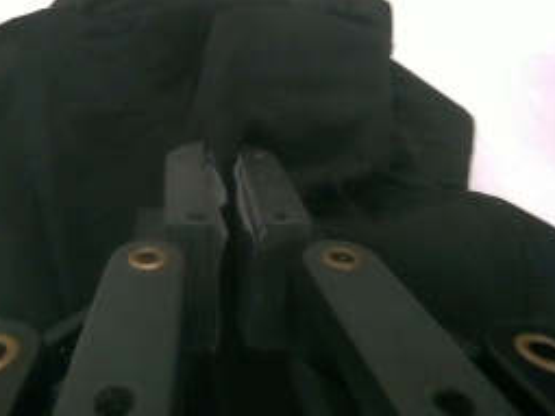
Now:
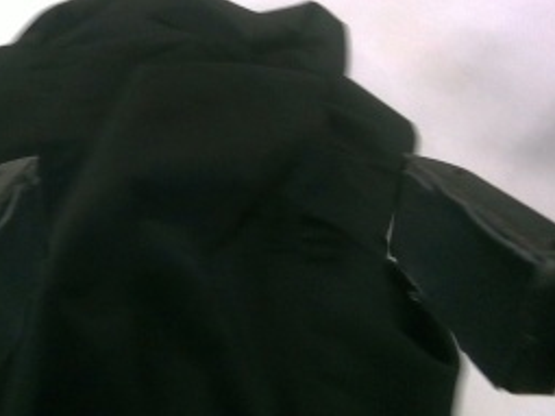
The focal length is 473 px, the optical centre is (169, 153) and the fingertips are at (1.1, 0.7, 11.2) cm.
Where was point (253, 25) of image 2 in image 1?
out of view
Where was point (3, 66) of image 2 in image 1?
[50, 35]
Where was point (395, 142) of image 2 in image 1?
[449, 122]
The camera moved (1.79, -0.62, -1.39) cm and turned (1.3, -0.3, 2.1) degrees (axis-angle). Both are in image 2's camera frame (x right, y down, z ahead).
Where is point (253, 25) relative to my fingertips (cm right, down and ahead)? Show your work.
Match in image 1: out of view, so can't triangulate
Estimated depth ≈ 26.8 cm
Right of the camera = (x - centre x) × depth / focal length = (253 - 169) × 26.8 / 473 = 4.8 cm
Down from the camera = (y - centre y) × depth / focal length = (25 - 153) × 26.8 / 473 = -7.3 cm
Offset = (right, down, depth) - fingertips = (4.8, -7.3, 26.8) - (1.1, 0.7, 11.2) = (3.7, -8.0, 15.6) cm
Between the fingers? no
